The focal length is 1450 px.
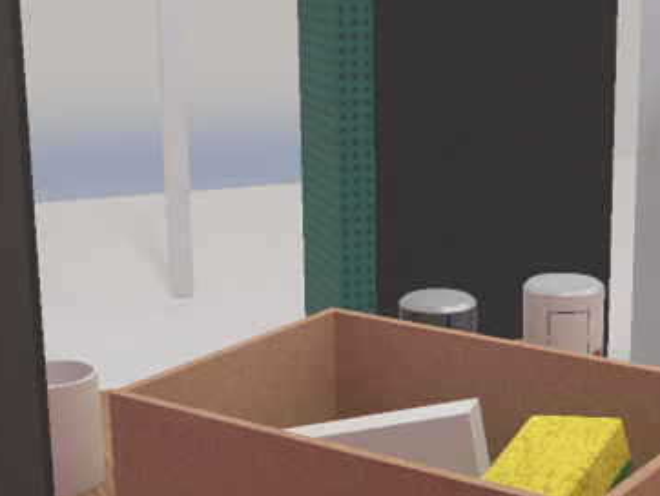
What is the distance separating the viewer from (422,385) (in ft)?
3.837

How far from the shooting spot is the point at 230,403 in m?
1.117

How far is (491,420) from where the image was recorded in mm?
1135

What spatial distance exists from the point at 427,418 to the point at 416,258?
179.2 centimetres

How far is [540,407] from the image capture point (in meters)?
1.104

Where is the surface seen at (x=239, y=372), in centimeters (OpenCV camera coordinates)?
(-7.0, 9.7, 112.1)

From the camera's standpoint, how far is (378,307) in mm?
2783

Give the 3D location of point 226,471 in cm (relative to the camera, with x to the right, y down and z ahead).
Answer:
(-6.9, 14.9, 96.6)

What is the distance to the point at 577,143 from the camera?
2.839 m

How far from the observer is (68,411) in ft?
3.724

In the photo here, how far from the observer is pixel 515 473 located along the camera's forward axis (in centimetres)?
90.7

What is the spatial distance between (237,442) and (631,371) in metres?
0.300

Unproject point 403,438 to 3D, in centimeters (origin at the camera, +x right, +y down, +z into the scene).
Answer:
(5.1, 13.2, 100.1)

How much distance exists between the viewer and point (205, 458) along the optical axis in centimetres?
97.6
